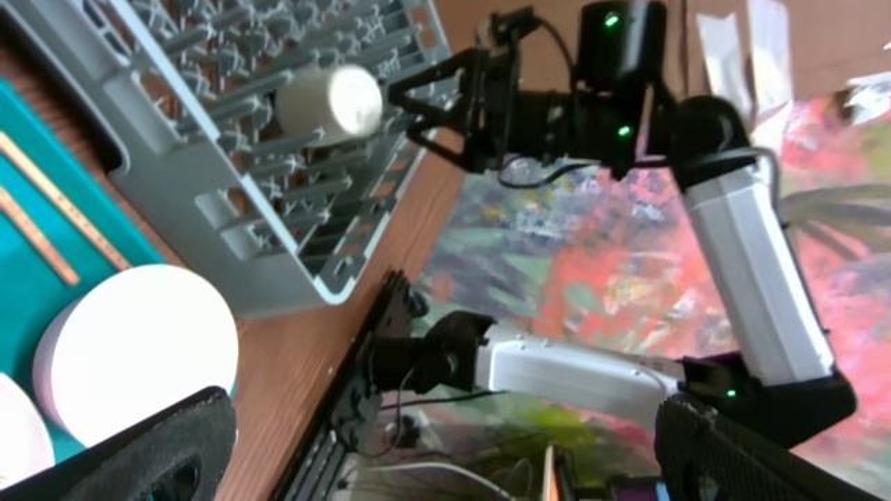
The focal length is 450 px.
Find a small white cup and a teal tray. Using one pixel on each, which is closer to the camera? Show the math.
Small white cup: at (332, 99), depth ~ 38.3 cm
Teal tray: at (35, 294), depth ~ 27.1 cm
Comparison: 27.1 < 38.3
Closer: teal tray
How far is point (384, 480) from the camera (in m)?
1.536
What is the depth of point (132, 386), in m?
0.282
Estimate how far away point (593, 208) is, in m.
0.954
